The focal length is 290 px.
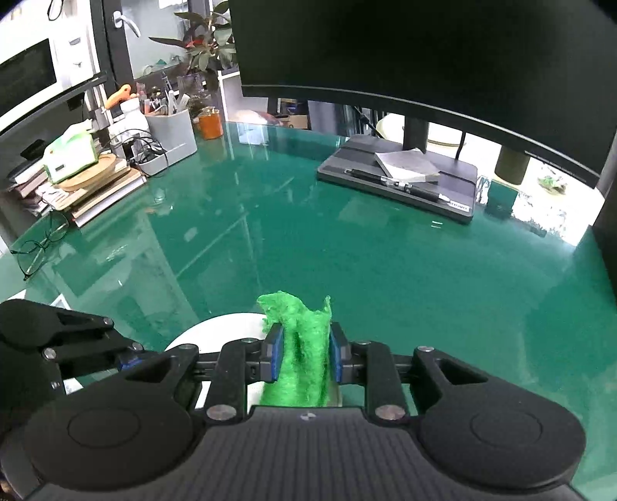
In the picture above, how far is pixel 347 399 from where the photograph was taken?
0.187 metres

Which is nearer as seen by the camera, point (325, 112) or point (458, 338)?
point (458, 338)

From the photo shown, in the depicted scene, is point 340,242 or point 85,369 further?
point 340,242

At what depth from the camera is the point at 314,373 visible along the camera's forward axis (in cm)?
11.3

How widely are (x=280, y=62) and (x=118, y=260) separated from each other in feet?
1.155

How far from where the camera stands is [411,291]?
0.840ft

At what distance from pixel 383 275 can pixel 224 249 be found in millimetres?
171

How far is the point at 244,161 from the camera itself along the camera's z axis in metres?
0.467

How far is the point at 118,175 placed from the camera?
1.331 ft

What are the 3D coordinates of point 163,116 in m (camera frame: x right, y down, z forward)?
(-0.268, -0.272, 0.441)

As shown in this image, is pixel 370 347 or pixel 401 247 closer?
pixel 370 347

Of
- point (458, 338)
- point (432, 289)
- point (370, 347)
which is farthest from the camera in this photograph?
point (432, 289)

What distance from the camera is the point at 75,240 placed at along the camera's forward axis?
34.8 centimetres

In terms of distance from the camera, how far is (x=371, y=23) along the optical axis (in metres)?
0.246

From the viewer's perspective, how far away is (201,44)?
1.581 feet

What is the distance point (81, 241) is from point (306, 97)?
1.330 feet

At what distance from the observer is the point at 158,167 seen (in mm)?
455

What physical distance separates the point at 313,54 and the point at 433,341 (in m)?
0.371

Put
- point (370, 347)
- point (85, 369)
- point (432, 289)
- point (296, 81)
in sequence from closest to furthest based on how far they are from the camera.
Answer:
point (370, 347) → point (85, 369) → point (432, 289) → point (296, 81)

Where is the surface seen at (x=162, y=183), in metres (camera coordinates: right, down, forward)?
(-0.247, -0.136, 0.438)

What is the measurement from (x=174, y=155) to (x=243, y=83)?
7.37 inches

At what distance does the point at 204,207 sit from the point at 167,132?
0.225 metres

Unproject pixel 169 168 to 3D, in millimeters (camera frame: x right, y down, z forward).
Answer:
(-260, -178, 480)
